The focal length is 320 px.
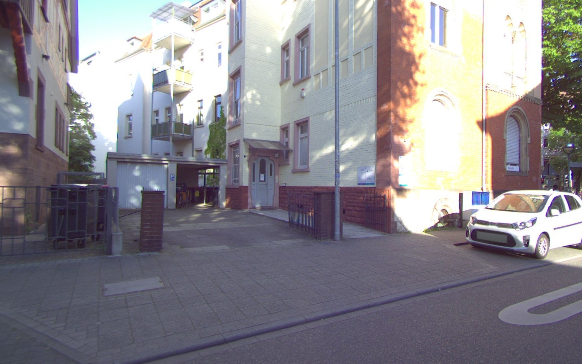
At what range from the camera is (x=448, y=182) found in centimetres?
1165

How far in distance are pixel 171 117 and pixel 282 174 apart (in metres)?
13.8

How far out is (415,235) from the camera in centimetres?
904

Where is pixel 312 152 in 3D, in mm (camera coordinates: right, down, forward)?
(893, -1221, 13841)

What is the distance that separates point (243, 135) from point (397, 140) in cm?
779

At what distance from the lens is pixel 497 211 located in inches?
304

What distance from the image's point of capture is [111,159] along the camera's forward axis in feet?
48.4

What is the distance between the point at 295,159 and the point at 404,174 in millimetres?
5917

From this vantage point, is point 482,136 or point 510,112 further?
point 510,112

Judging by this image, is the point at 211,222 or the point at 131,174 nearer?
the point at 211,222

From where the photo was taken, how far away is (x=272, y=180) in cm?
1667

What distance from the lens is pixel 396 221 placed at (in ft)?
33.4

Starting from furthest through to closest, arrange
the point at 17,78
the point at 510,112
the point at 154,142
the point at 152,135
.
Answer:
the point at 154,142 > the point at 152,135 > the point at 510,112 > the point at 17,78

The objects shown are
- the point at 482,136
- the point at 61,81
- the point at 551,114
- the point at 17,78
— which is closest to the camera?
the point at 17,78

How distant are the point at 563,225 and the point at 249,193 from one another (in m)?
11.8

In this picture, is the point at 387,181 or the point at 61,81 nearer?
the point at 387,181

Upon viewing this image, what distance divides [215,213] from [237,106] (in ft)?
18.9

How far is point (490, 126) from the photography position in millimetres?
12728

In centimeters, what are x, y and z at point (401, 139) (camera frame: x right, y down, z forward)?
(356, -131, 1040)

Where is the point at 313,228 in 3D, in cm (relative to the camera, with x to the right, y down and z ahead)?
(61, 125, 896)

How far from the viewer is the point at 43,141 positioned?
11.0 metres

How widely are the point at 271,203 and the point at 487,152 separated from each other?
972 cm

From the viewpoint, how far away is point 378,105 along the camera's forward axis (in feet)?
34.3
